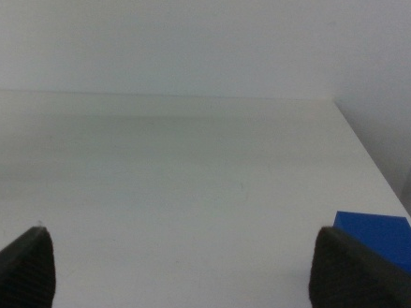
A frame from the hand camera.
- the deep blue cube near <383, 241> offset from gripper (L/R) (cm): 14.0 to the right
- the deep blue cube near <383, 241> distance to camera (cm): 28.2
